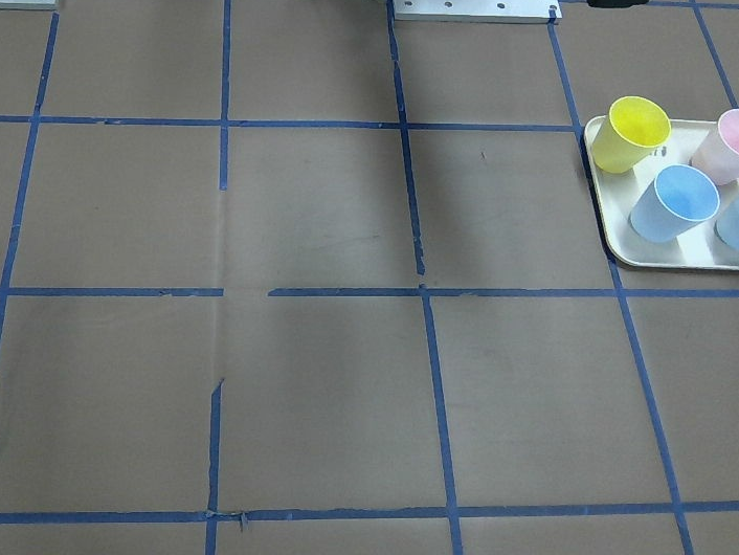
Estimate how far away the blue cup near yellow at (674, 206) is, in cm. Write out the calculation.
Edges: (647, 239), (702, 174)
Physical size ≈ 9.9 cm
Apparent size = sqrt((702 - 647)^2 + (239 - 174)^2) = 85 px
Focal length ≈ 730 px
Depth = focal length * physical size / apparent size = 730 * 9.9 / 85 = 85.0 cm
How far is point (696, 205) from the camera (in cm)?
87.3
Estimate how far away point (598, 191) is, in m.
0.938
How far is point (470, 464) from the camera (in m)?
0.769
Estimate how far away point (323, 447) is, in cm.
77.0
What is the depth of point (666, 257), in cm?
89.9
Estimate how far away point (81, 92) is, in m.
0.985
